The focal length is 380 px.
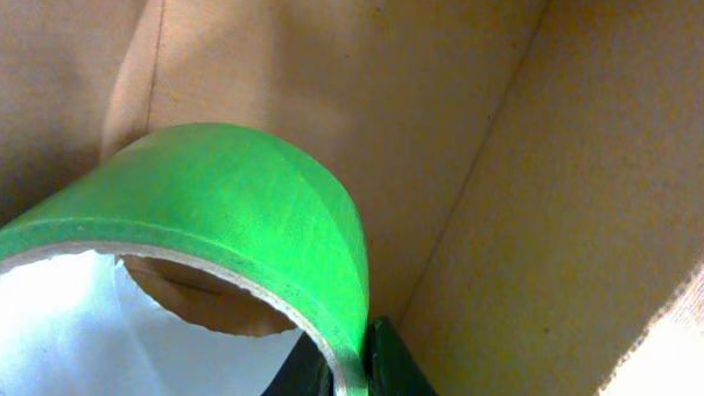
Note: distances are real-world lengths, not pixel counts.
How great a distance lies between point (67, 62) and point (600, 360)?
0.464 feet

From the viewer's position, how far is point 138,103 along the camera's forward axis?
13.9 cm

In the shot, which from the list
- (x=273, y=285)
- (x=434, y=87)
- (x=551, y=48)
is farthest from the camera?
(x=434, y=87)

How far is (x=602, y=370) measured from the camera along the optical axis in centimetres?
6.8

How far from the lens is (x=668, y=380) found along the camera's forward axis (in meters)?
0.20

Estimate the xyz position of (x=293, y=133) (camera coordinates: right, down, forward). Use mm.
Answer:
(-23, -26, 151)

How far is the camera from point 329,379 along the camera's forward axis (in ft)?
0.26

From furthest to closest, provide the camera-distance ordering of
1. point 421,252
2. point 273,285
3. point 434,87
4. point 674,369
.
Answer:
point 674,369, point 421,252, point 434,87, point 273,285

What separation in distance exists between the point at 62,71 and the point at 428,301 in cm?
14.6

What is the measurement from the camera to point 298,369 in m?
0.07

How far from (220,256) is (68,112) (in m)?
0.08

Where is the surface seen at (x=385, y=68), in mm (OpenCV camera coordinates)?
(12, -48, 141)

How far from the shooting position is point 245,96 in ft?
0.48

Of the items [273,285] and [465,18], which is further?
[465,18]

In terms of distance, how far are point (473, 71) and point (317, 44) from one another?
0.193 ft

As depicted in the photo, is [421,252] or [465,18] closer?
[465,18]

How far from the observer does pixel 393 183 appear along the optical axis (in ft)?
0.52

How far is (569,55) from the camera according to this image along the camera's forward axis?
110 mm

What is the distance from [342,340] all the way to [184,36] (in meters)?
0.12

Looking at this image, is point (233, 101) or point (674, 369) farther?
point (674, 369)

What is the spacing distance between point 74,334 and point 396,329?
133mm

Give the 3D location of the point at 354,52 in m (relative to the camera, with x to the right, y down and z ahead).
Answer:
(0.001, -0.053, 0.139)

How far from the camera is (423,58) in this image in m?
0.14
